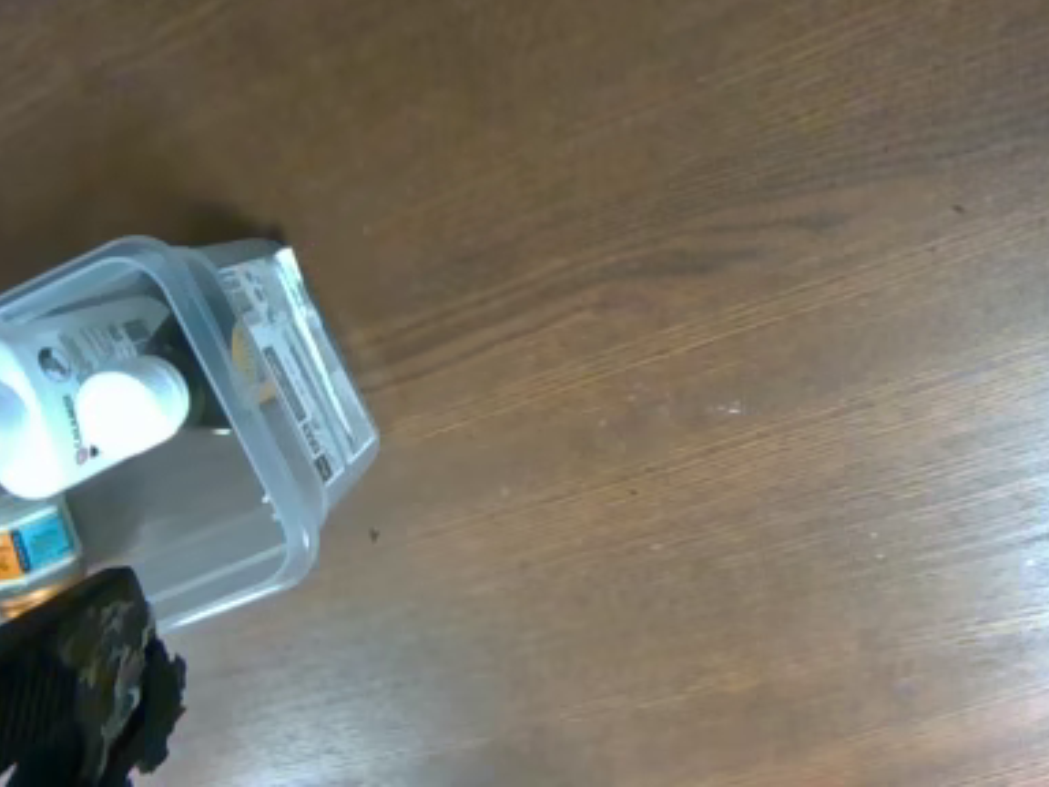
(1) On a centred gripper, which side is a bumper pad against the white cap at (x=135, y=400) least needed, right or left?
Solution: Right
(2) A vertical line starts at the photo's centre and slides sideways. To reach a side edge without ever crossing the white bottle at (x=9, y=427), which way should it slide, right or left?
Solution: Right
